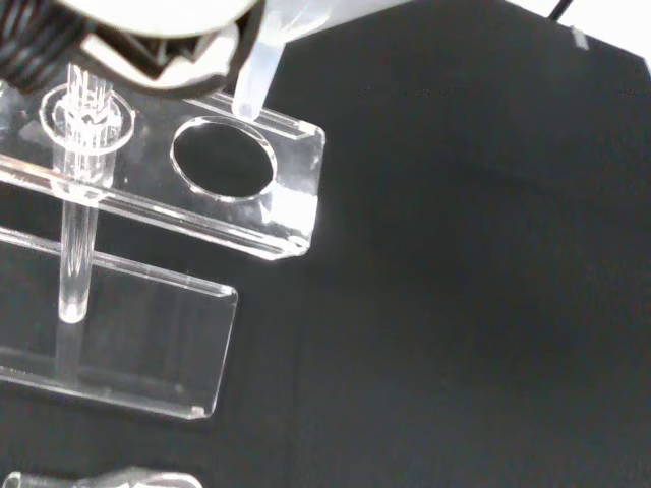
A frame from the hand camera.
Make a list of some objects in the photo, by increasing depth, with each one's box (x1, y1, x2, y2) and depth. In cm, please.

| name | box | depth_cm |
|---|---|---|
| clear plastic object | [40, 64, 134, 323] | 25.0 |
| clear plastic object | [0, 89, 324, 260] | 25.0 |
| clear acrylic rack | [0, 65, 324, 419] | 39.0 |

